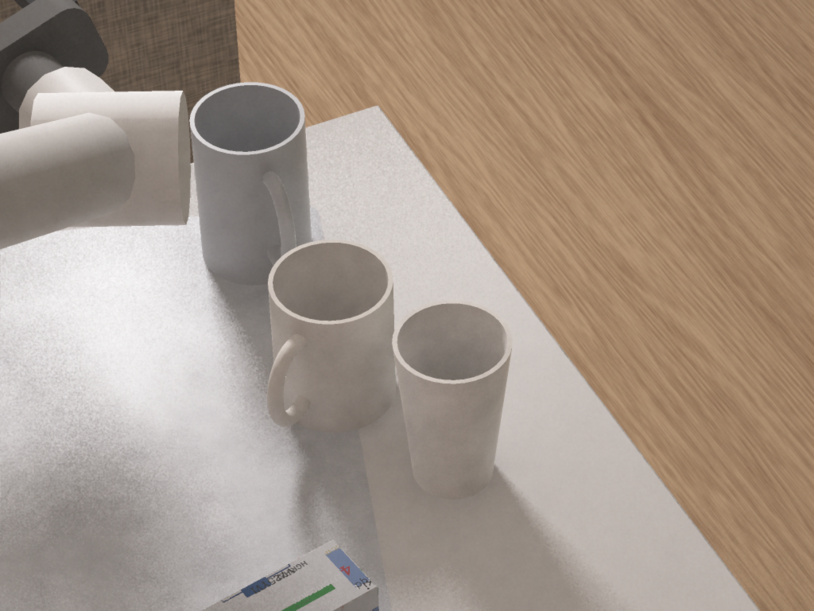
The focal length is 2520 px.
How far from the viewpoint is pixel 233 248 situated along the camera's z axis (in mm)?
1681

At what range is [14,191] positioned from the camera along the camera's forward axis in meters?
1.320

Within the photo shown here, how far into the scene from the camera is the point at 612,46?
9.441 ft

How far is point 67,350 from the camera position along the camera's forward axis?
5.439 ft

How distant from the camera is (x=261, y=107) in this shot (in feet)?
5.537

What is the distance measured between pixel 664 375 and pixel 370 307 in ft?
3.012

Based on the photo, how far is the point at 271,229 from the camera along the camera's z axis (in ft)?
5.480

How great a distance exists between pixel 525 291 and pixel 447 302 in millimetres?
1062

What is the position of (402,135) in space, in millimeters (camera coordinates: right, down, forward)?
(-5, -187, 2767)

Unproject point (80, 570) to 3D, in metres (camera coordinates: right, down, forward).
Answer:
(-0.197, 0.160, 1.519)

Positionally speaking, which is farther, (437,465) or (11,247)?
(11,247)

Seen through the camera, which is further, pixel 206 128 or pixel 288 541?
pixel 206 128

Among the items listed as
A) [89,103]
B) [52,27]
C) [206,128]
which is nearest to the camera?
[89,103]

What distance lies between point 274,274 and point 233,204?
0.335ft

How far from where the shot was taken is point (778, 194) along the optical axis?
2685 mm

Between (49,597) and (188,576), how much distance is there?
8.4 centimetres

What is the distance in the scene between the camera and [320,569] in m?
1.468
